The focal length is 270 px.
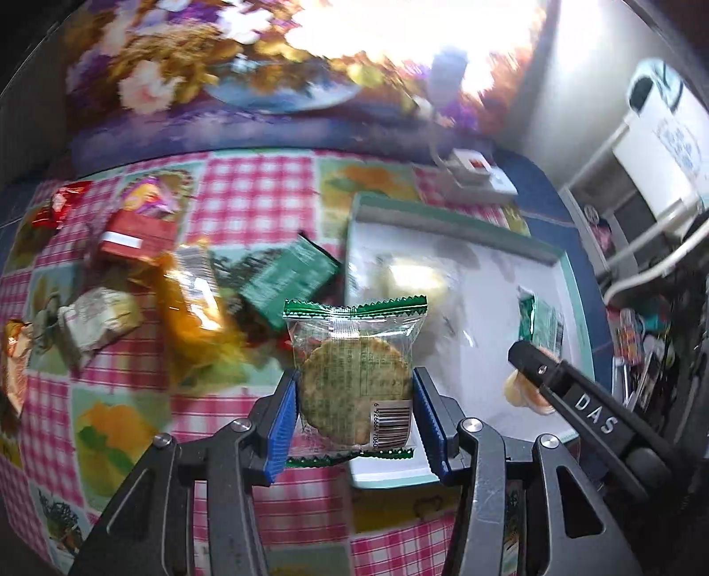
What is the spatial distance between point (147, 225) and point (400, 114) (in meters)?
0.285

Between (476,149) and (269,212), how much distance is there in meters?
0.281

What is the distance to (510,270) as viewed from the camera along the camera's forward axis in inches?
10.88

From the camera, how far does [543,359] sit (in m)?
0.124

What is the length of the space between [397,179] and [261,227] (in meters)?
0.167

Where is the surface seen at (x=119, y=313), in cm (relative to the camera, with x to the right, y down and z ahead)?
(-19.2, 0.7, 16.2)

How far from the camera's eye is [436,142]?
0.948ft

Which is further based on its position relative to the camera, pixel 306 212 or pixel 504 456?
pixel 306 212

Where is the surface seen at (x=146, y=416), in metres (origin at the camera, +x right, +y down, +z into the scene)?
(-0.160, 0.086, 0.151)

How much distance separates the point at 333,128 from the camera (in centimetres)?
26.3

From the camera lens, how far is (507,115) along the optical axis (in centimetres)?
25.1

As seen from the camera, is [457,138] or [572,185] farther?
[572,185]

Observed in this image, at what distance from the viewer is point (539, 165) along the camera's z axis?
0.429m

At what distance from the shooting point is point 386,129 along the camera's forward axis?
0.270 m

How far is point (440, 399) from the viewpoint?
91 millimetres

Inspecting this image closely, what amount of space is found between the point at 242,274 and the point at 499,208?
12.99 inches

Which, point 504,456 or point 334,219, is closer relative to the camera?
point 504,456
